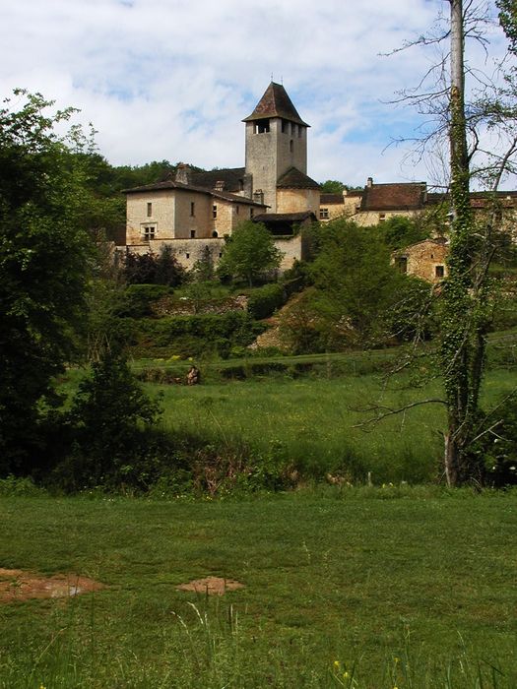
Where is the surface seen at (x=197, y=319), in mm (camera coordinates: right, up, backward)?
(-3939, 1620, -50344)

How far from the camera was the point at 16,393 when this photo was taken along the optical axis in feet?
48.2

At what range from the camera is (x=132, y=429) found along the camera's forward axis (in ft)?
50.1

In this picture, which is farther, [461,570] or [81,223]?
[81,223]

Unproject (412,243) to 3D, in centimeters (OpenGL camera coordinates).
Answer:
(1124, 738, -5709)

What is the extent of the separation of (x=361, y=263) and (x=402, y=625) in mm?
38486

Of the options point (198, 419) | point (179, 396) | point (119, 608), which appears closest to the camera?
point (119, 608)

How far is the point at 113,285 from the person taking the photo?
4988 cm

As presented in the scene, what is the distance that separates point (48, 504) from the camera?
1188cm

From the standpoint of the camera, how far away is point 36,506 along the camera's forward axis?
11570mm

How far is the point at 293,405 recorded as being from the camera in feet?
73.5

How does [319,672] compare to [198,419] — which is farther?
[198,419]

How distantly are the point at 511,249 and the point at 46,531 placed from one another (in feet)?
31.9

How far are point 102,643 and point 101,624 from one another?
1.67 feet

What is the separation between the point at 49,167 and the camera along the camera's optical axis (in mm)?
15453

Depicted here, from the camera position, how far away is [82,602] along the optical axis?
683 cm

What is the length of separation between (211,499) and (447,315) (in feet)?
18.1

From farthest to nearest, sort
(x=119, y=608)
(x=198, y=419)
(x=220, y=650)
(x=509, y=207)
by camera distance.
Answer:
1. (x=198, y=419)
2. (x=509, y=207)
3. (x=119, y=608)
4. (x=220, y=650)

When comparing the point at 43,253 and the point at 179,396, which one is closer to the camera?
the point at 43,253

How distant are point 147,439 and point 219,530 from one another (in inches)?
219

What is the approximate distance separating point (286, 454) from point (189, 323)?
116ft

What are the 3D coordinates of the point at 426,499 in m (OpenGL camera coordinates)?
(2.71, -2.50, -12.57)

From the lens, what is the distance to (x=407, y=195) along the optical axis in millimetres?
77625
